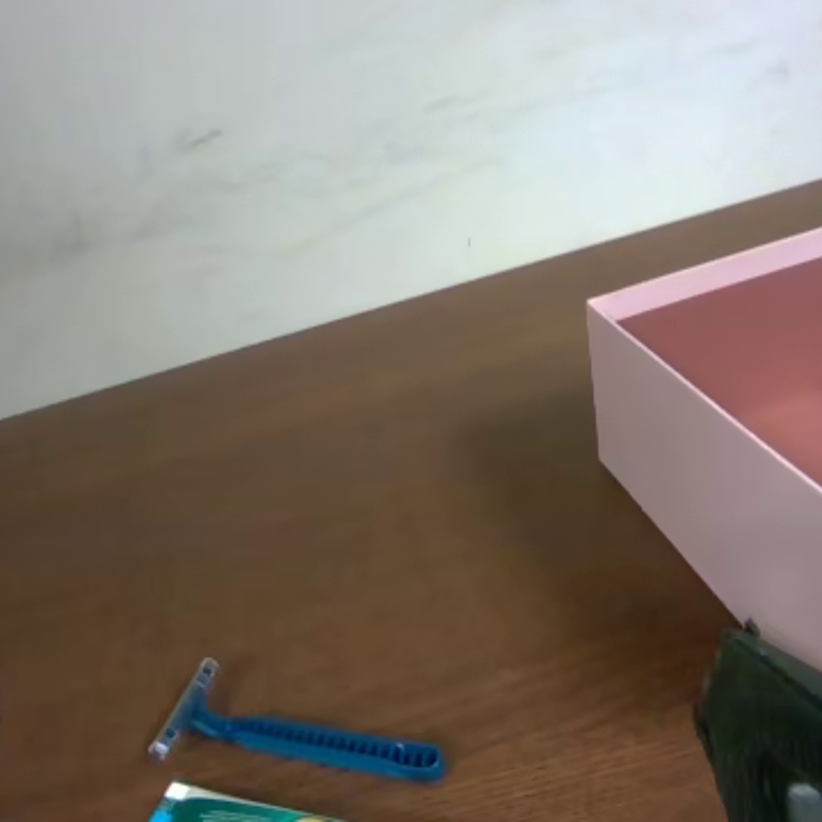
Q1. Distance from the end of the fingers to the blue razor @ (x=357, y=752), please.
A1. about 0.202 m

